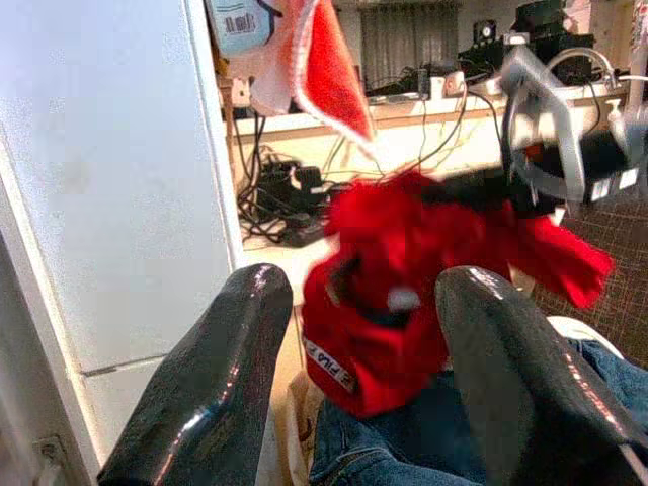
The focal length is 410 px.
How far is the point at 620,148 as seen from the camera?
25.5 cm

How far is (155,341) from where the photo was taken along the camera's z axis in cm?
40.3

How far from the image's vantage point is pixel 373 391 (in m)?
0.357

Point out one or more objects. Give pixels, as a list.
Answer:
- red garment [405,293]

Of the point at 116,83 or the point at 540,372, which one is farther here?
the point at 116,83

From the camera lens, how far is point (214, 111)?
0.357 metres

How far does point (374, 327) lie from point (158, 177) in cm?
22.5

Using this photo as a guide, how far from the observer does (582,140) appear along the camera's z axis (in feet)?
0.841

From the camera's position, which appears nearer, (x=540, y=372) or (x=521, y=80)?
(x=540, y=372)

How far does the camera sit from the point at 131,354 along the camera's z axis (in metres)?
0.406

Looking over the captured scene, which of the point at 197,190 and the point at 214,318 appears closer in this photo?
the point at 214,318

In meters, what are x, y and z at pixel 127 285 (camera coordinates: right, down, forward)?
(-0.185, 0.040, 0.381)

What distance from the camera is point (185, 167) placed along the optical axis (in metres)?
0.358

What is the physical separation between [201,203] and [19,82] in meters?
0.161

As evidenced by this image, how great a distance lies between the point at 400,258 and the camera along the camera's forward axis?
0.319 m

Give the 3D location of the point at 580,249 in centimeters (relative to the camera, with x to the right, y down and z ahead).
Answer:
(18.1, 0.5, 29.3)

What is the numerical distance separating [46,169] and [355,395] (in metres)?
0.324

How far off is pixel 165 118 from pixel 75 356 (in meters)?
0.248
